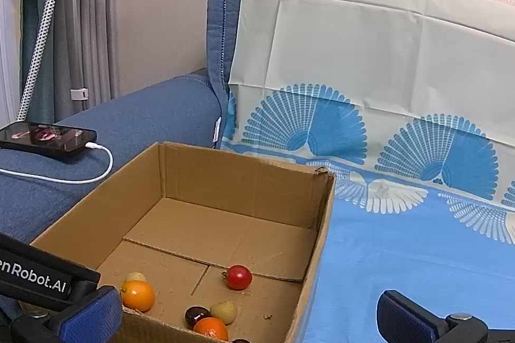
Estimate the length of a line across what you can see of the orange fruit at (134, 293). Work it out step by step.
Physical size ≈ 4.0 cm
Edge pixels: (120, 289), (154, 300)
Size in the image = sqrt((154 - 120)^2 + (300 - 289)^2) = 36 px
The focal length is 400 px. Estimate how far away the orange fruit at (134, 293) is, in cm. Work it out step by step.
Distance from the camera = focal length * physical size / size in the image = 400 * 4.0 / 36 = 44.4 cm
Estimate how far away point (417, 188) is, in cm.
77.2
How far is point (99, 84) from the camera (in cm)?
112.2
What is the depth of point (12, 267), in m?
0.114
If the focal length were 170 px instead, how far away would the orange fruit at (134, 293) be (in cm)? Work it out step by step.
Distance from the camera = focal length * physical size / size in the image = 170 * 4.0 / 36 = 18.9 cm
